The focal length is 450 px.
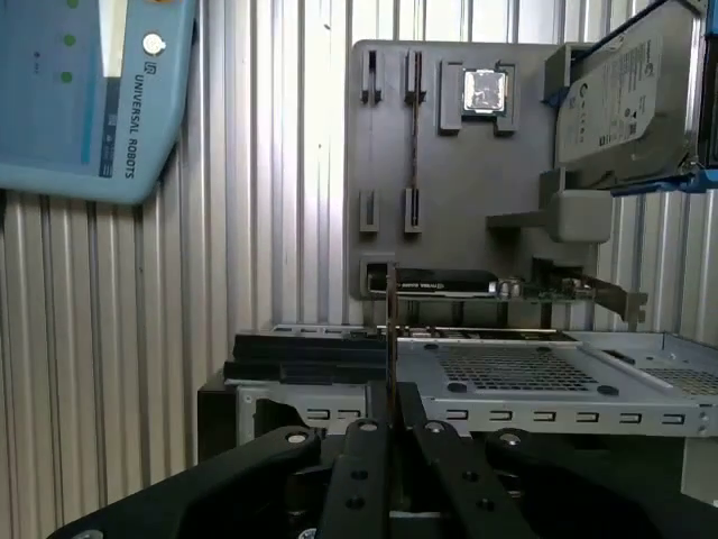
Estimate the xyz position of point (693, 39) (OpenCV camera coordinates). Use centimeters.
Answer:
(17.3, -12.2, 22.8)

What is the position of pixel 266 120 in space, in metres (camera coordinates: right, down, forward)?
(-0.079, -0.129, 0.371)

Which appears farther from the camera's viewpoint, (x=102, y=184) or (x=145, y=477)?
(x=145, y=477)

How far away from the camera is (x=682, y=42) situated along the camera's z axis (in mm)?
234

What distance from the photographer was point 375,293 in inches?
12.76

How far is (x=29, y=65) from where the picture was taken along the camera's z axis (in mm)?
335

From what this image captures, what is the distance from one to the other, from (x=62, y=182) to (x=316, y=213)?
19.9cm

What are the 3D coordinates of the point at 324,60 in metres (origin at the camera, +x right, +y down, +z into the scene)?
(-0.029, -0.179, 0.369)

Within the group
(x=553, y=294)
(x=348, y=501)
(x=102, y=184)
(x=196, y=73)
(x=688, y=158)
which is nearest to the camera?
(x=348, y=501)

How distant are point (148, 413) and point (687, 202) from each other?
51.1 centimetres

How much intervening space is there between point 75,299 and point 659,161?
44.7cm

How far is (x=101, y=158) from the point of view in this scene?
340 millimetres

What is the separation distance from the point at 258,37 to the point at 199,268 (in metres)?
0.200

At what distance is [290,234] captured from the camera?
0.379 m

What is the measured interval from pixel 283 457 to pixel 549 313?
348 mm

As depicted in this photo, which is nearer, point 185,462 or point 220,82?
point 220,82

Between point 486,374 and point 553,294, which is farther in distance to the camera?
point 553,294

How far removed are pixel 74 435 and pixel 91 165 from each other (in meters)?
0.240

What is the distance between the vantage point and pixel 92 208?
14.86 inches

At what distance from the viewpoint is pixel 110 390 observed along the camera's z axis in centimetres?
39.0

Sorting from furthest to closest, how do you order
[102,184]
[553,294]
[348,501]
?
[102,184] → [553,294] → [348,501]

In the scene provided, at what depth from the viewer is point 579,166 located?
33.0 cm

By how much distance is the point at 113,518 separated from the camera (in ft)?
0.247
